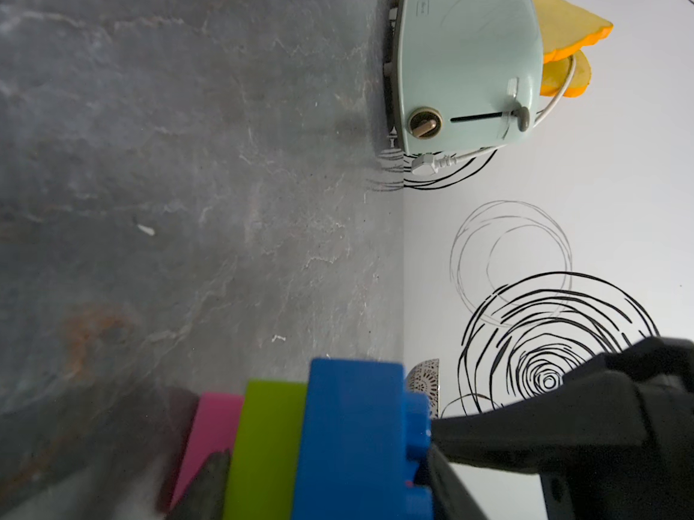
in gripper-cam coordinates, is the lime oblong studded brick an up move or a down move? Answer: The answer is up.
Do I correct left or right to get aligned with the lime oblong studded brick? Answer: Left, that's it.
